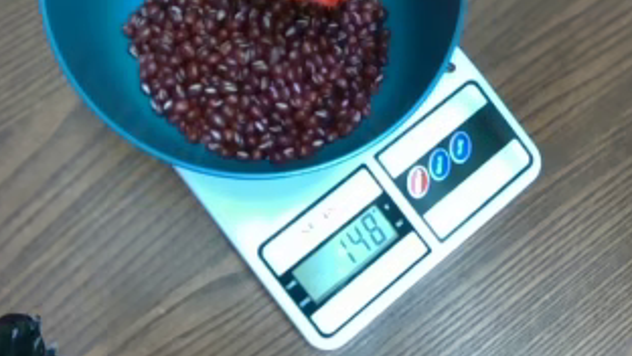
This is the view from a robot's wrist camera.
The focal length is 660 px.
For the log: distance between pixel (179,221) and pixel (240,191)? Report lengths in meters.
0.042 m

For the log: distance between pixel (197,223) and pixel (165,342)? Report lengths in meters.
0.059 m

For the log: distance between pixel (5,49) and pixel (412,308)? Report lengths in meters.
0.251 m

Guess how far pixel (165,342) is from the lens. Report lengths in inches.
13.1 in

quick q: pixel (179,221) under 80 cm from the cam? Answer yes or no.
yes

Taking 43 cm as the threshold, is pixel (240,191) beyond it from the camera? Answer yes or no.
no

